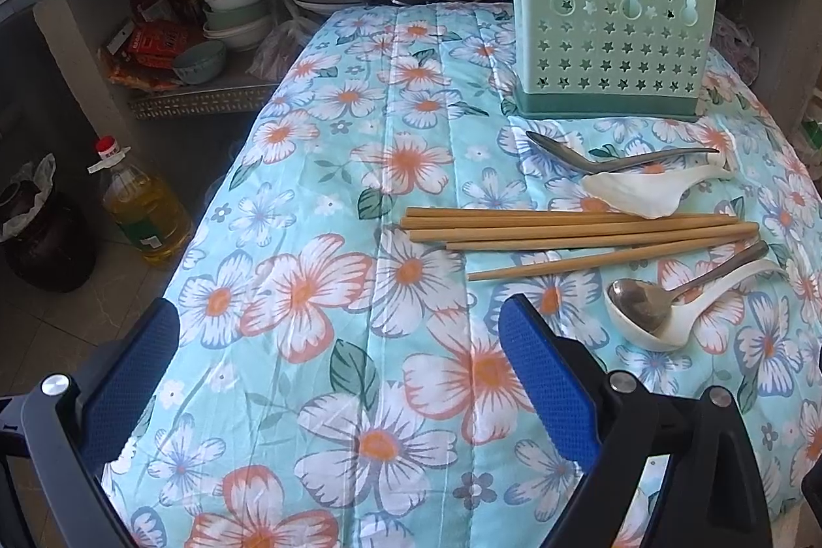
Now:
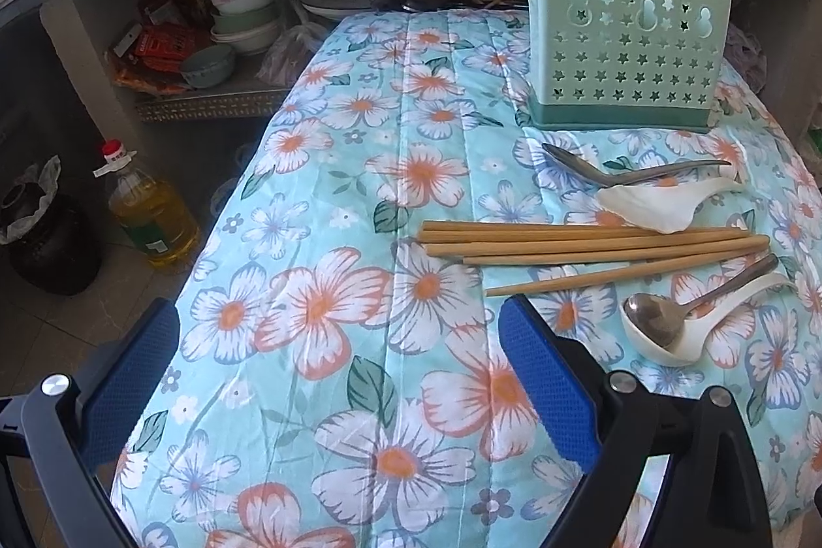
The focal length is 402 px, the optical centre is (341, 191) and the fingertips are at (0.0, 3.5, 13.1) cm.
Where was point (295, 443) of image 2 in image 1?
[278, 425]
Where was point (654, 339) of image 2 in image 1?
[640, 324]
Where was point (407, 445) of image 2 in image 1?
[389, 427]
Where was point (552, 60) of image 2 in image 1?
[536, 49]
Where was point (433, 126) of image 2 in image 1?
[419, 115]
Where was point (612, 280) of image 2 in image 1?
[597, 265]
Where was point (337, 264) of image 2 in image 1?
[321, 250]
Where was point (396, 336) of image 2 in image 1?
[378, 319]
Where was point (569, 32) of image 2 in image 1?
[552, 22]
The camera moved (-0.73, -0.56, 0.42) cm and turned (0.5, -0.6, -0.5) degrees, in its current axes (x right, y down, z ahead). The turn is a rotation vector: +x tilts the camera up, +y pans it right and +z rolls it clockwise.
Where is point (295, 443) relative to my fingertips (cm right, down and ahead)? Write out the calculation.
Match in image 1: (278, 425)
Lens distortion: too large to triangulate
Depth by eye ≈ 15.7 cm
Right of the camera ≈ -2.1 cm
Down from the camera ≈ 11.5 cm
Offset = (right, down, depth) - fingertips = (-2.1, 11.5, 15.7) - (0.0, 3.5, 13.1) = (-2.1, 8.0, 2.6) cm
Between the fingers? no
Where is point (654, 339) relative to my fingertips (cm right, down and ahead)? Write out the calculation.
Match in image 1: (640, 324)
Lens distortion: too large to triangulate
Depth by eye ≈ 14.5 cm
Right of the camera ≈ 15.7 cm
Down from the camera ≈ 7.5 cm
Offset = (right, down, depth) - fingertips = (15.7, 7.5, 14.5) - (0.0, 3.5, 13.1) = (15.7, 4.0, 1.4) cm
Between the fingers? no
